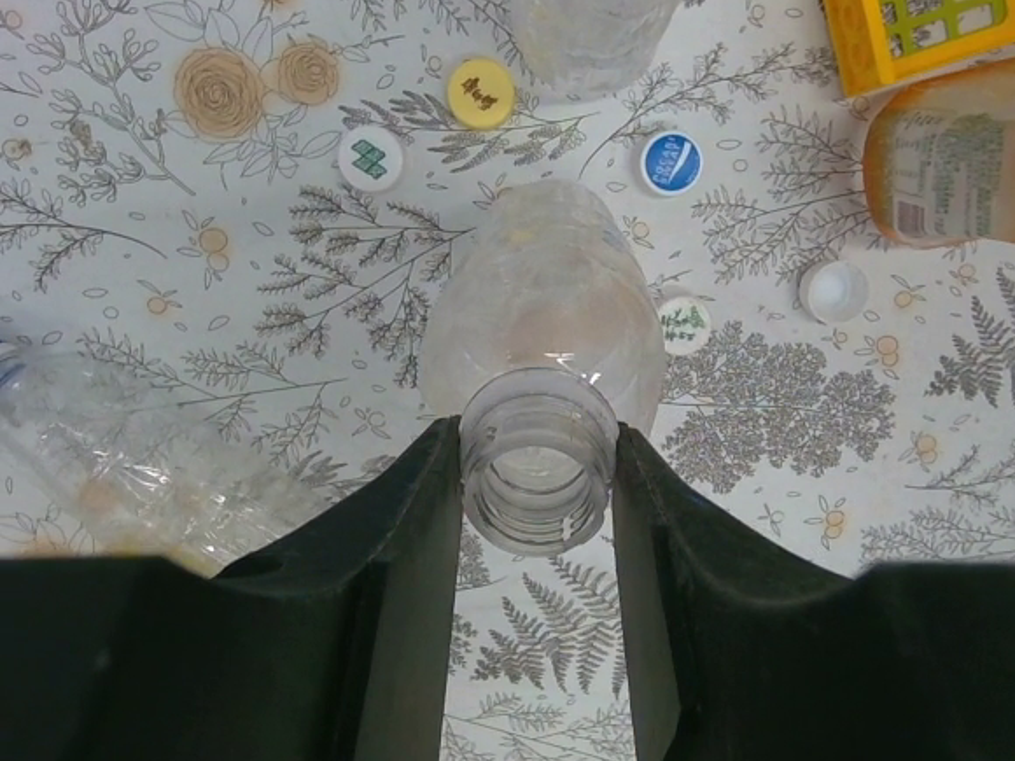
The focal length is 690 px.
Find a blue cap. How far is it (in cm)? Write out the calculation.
Position in the image: (667, 163)
Edge pixels: (671, 132), (671, 195)
Size in pixels = 195 - 132 = 63 px
Actual size ≈ 2.7 cm
Distance from the camera = focal length · actual size / size in pixels = 690 · 2.7 / 63 = 29.6 cm
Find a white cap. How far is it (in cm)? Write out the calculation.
Position in the image: (835, 291)
Edge pixels: (798, 293), (868, 293)
Size in pixels = 868 - 798 = 70 px
Actual size ≈ 3.2 cm
Distance from the camera = focal length · actual size / size in pixels = 690 · 3.2 / 70 = 31.5 cm
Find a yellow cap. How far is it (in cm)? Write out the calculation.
Position in the image: (480, 91)
Edge pixels: (481, 58), (481, 128)
Size in pixels = 128 - 58 = 70 px
Actual size ≈ 2.9 cm
Distance from the camera = focal length · actual size / size in pixels = 690 · 2.9 / 70 = 28.6 cm
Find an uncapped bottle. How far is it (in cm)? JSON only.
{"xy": [541, 326], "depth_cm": 15.6}
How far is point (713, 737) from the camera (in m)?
0.07
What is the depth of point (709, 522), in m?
0.09
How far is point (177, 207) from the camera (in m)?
0.31
